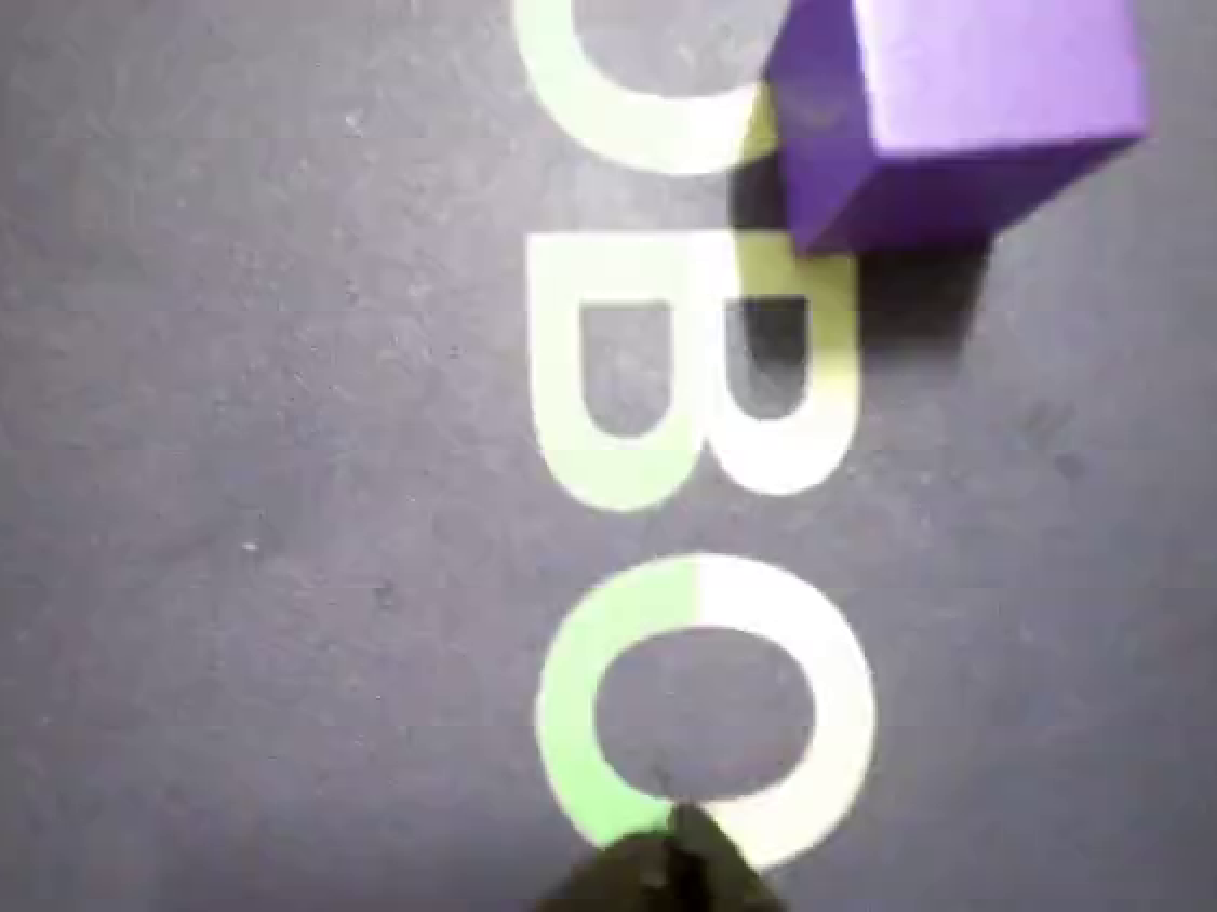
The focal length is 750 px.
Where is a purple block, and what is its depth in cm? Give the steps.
Location: (954, 111)
Edges: (776, 127), (1146, 112)
Span in pixels = sqrt((1146 - 776)^2 + (127 - 112)^2) = 370 px
Real span ≈ 3.1 cm
Depth = focal length * real span / span in pixels = 750 * 3.1 / 370 = 6.3 cm
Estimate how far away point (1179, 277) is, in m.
0.080
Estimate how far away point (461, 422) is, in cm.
8.0
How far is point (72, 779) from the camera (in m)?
0.081
